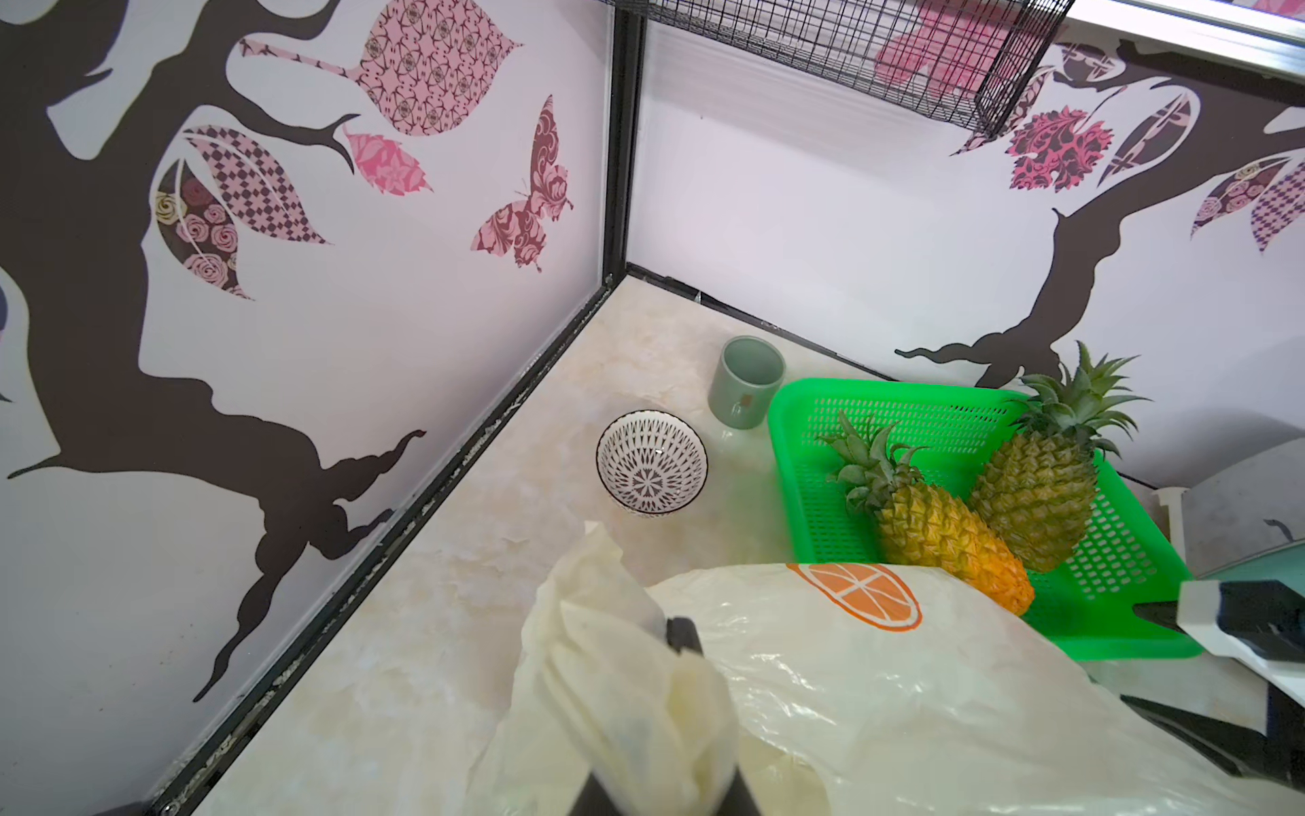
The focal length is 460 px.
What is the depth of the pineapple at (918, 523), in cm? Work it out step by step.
Real span ≈ 7.6 cm
Edge pixels: (884, 555), (950, 495)
Span in pixels = √((950 - 884)² + (555 - 495)²) = 89 px
Depth = focal length × real span / span in pixels = 460 × 7.6 / 89 = 39.3 cm
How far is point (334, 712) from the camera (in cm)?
34.9
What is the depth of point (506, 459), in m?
0.498
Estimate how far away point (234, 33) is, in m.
0.230
